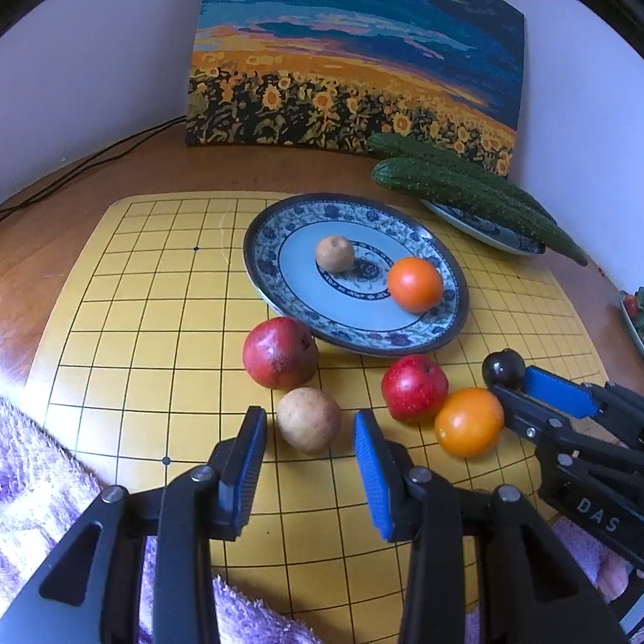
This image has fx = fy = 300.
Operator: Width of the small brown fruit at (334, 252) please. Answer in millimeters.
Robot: 23
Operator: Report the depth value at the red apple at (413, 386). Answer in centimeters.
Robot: 12.1
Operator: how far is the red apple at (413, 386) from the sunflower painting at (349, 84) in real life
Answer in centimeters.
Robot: 36.7
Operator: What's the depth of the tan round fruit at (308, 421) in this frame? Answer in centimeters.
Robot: 10.9
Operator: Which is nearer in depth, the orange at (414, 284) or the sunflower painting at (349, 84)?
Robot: orange
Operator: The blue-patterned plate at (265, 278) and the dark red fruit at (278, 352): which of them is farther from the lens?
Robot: blue-patterned plate
